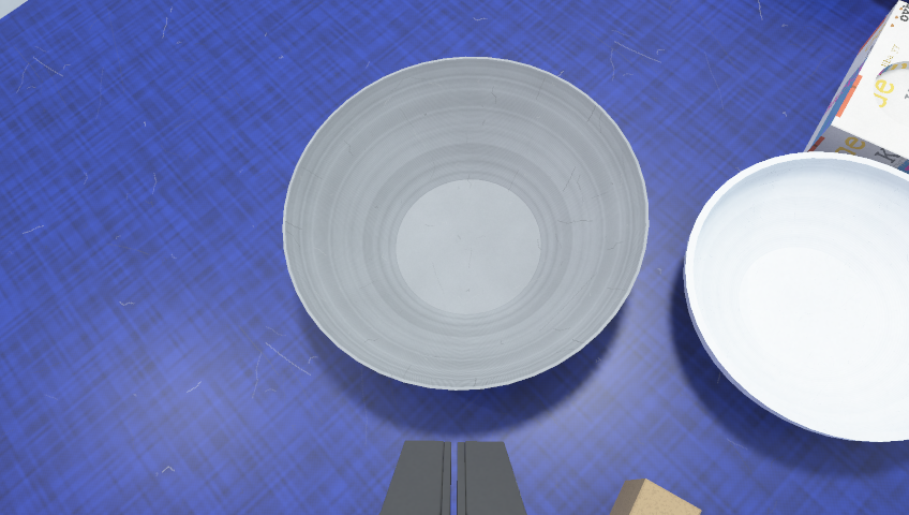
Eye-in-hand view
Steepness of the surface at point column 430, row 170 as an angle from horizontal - 41 deg
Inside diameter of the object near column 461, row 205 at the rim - 0.187 m
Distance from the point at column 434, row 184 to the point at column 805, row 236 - 0.217 m
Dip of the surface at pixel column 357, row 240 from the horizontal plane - 43 deg
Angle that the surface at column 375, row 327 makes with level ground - 46 deg
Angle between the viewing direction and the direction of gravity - 22 deg
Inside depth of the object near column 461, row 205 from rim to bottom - 0.053 m
